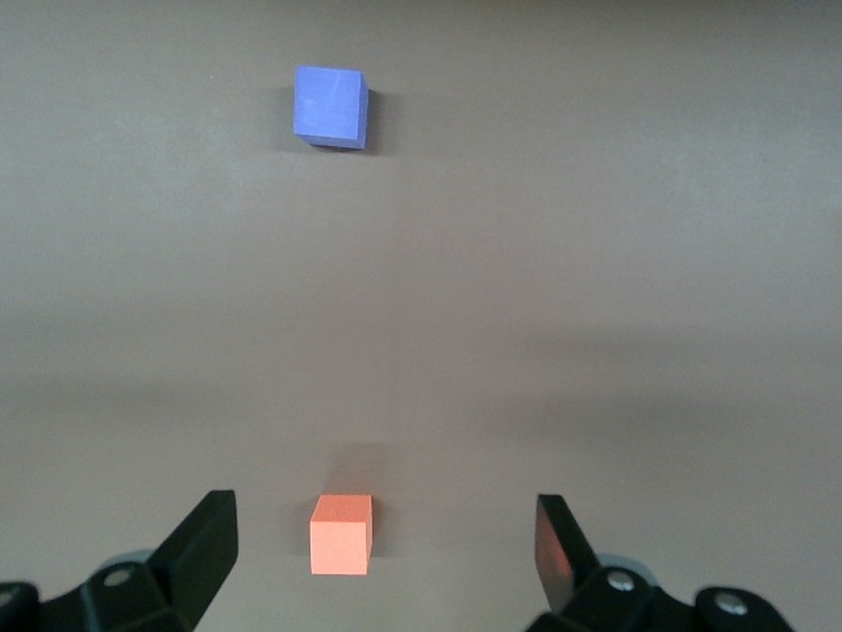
With image rows numbered from the top starting at zero, is the row number of the orange block located at x=340, y=523 larger than that of the blue block located at x=332, y=95?
Answer: Yes.
In a coordinate system for this image where y increases upward, would the blue block located at x=332, y=95 get a lower y value than the orange block located at x=340, y=523?
Answer: No.
